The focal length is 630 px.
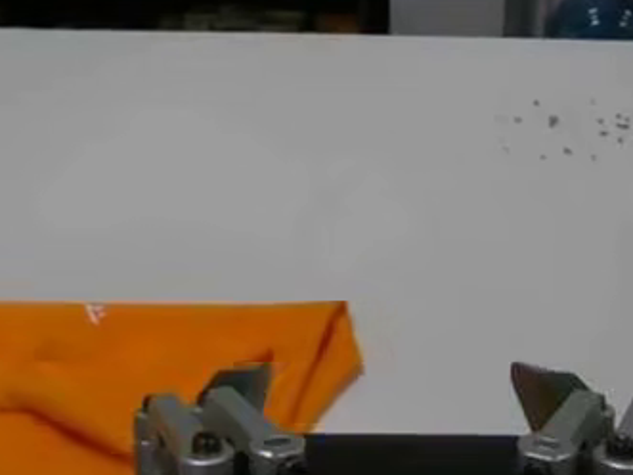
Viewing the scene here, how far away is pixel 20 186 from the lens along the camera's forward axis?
0.541m

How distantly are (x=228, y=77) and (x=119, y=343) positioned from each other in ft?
1.088

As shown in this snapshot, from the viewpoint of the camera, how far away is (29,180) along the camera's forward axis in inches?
21.41

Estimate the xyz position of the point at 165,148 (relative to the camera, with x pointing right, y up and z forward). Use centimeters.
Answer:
(-13.0, 7.8, 55.6)

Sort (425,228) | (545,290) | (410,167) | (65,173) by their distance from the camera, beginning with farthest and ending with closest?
(65,173), (410,167), (425,228), (545,290)

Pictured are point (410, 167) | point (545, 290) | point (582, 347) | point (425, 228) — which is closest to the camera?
point (582, 347)

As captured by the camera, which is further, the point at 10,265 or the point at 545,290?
the point at 10,265

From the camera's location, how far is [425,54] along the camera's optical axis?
24.60 inches

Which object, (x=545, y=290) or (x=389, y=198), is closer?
(x=545, y=290)

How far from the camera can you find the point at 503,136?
0.507 metres

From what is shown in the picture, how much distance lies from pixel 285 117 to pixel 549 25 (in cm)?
142.0

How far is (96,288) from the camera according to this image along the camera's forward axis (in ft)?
1.438

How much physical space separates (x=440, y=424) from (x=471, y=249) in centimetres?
13.3

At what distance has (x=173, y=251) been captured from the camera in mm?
455

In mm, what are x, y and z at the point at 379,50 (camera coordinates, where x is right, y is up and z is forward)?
(66, 192, 640)

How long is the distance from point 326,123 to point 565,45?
261 millimetres

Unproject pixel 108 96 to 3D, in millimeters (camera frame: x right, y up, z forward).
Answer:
(-206, 140, 637)

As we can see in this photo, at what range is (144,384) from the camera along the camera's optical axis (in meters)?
0.369

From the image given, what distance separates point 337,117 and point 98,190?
0.210 metres

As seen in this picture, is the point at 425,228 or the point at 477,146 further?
the point at 477,146

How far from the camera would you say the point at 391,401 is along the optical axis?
1.123ft

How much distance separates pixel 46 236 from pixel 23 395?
0.154m

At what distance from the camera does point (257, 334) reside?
0.385 meters
